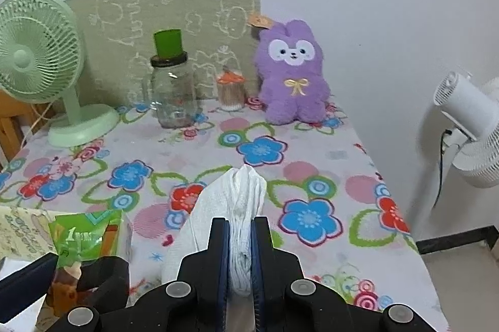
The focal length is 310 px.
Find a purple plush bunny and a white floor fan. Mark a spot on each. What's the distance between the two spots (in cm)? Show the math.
Purple plush bunny: at (295, 90), depth ≈ 57.1 cm
White floor fan: at (495, 117), depth ≈ 52.4 cm
Gap across the image ≈ 47.3 cm
Depth gap = 57.1 - 52.4 = 4.7 cm
Total distance = √(gap across the image² + depth gap²) = √(47.3² + 4.7²) = 47.5 cm
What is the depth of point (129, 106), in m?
0.732
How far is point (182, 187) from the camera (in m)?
0.453
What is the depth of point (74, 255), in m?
0.145
